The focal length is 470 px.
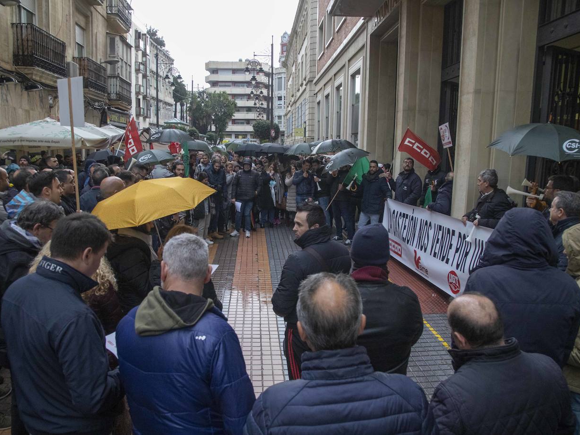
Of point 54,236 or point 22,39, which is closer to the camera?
point 54,236

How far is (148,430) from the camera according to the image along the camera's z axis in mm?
2100

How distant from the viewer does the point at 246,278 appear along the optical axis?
26.9 feet

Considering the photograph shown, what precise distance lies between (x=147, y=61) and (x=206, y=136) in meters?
12.6

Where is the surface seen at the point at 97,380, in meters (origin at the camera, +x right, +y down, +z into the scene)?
(-0.87, 0.74, 2.13)

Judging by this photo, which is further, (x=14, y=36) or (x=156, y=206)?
(x=14, y=36)

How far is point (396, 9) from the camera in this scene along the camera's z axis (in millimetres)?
12229

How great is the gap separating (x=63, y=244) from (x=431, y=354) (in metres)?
4.20

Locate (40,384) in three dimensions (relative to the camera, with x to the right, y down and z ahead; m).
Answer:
(-1.17, 0.79, 2.20)

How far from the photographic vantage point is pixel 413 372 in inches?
189

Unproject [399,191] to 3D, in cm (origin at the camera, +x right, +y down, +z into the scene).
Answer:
(219, -53, 951)

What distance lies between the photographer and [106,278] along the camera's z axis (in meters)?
2.91

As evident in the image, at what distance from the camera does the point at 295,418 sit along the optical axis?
1515 mm

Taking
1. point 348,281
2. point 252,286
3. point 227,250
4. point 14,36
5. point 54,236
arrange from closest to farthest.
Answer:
point 348,281 → point 54,236 → point 252,286 → point 227,250 → point 14,36

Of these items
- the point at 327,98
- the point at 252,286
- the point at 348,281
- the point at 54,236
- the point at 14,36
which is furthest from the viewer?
the point at 327,98

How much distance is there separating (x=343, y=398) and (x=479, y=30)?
7.74m

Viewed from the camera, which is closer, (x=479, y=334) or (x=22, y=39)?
(x=479, y=334)

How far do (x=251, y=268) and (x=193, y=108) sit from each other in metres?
64.2

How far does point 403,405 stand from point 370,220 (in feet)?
28.3

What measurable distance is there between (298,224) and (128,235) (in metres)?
1.43

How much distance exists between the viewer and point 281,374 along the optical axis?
4.81 meters

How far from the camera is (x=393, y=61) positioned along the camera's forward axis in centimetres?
1529

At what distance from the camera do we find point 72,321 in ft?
6.86
